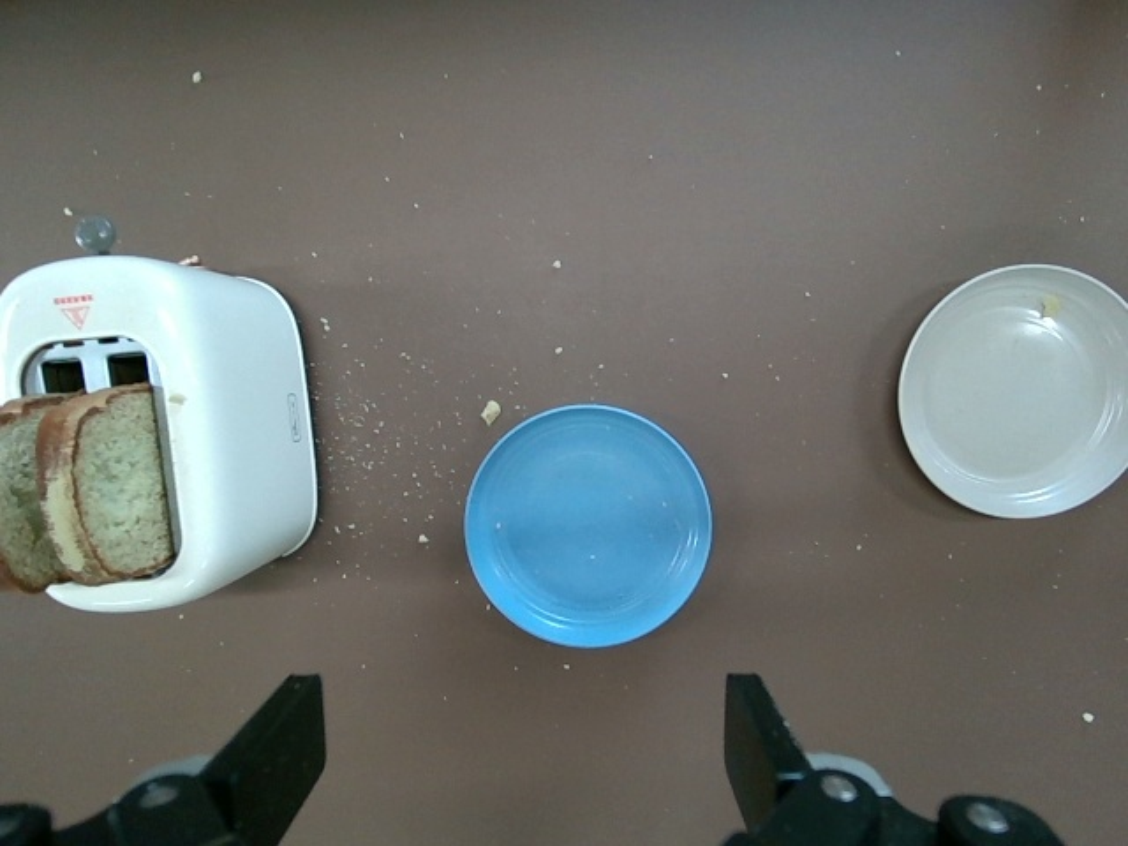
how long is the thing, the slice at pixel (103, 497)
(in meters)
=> Around 0.105 meters.
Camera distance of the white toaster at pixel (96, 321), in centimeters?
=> Around 40.7 centimeters.
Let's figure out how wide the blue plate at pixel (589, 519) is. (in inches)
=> Around 7.7 inches.
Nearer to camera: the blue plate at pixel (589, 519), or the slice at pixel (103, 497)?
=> The slice.
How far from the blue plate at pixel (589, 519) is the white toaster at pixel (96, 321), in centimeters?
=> Around 36.7 centimeters.
